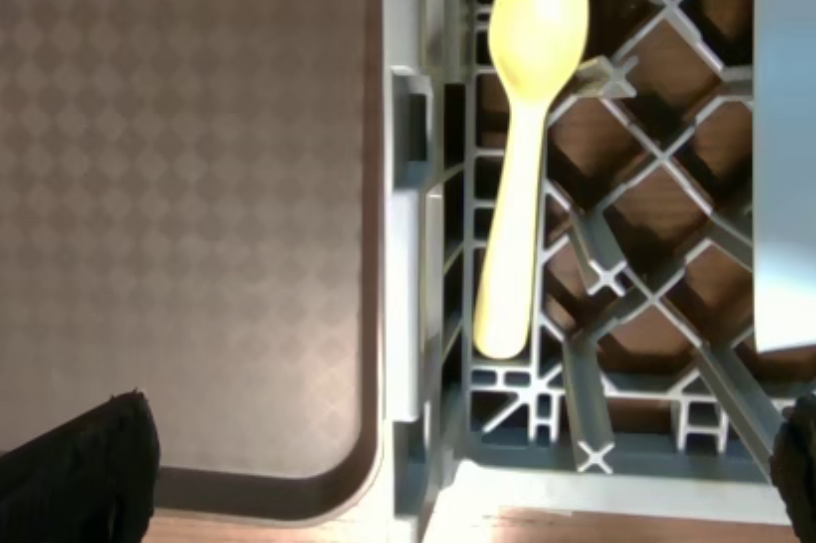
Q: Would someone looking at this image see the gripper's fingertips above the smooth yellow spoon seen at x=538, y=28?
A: nope
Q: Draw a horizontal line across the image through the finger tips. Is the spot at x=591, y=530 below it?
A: yep
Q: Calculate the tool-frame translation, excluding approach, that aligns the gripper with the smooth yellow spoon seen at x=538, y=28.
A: right: 2.5 cm / up: 3.9 cm
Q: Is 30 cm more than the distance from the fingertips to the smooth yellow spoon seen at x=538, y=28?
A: yep
